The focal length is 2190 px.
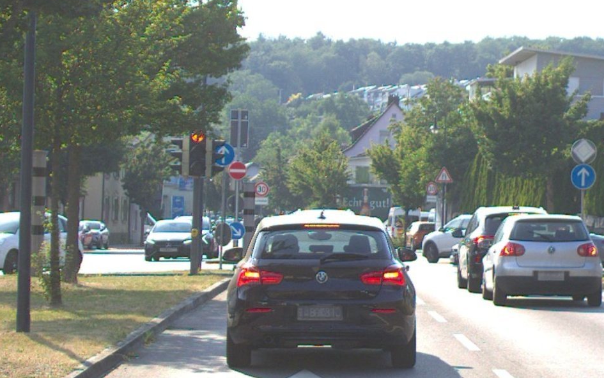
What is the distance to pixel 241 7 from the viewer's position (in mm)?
39109

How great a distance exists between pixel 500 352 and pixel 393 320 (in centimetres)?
340

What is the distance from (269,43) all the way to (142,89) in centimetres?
1080

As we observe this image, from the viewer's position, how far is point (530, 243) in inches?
1367

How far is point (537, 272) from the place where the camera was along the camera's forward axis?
34363 millimetres

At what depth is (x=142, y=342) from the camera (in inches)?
878

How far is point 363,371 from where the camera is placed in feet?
65.3

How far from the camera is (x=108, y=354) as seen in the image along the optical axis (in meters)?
19.9

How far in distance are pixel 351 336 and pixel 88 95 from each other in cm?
1155

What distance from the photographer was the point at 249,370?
20126 millimetres

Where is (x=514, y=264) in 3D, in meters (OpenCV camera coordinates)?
(3.39, 1.20, 34.99)

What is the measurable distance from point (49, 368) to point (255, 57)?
21.8 metres

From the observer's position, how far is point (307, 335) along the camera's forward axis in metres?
19.6

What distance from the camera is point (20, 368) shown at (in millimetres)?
17558

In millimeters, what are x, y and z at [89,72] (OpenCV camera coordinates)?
(-2755, -1495, 28548)

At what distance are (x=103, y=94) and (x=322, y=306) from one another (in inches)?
375

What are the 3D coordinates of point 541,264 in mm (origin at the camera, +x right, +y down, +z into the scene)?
(3774, 1178, 34396)
